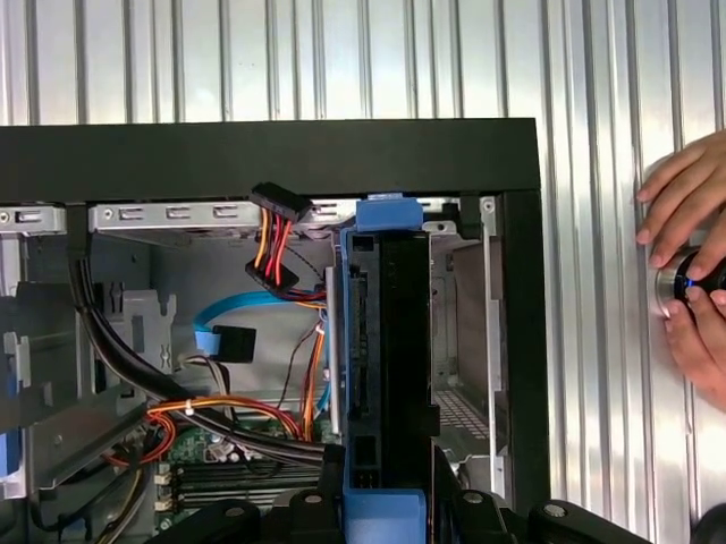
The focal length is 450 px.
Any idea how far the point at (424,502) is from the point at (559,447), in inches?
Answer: Approx. 12.9 inches.
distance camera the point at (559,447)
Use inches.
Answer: Approx. 15.5 inches.
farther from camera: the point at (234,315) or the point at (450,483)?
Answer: The point at (234,315).
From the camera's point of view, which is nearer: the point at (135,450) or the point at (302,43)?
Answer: The point at (135,450).
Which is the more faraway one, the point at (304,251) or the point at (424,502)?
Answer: The point at (304,251).
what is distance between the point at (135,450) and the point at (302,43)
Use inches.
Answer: Approx. 14.0 inches.
